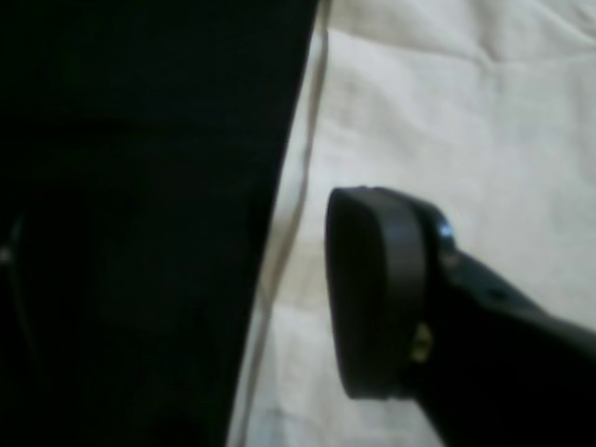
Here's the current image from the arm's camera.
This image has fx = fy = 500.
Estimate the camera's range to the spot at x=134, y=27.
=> 7.6 in.
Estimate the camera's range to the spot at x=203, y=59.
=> 7.5 in.
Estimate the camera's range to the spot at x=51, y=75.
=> 7.5 in.
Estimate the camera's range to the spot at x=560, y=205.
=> 7.2 in.
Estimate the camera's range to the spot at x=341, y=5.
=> 7.7 in.
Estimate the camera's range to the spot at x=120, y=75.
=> 7.5 in.
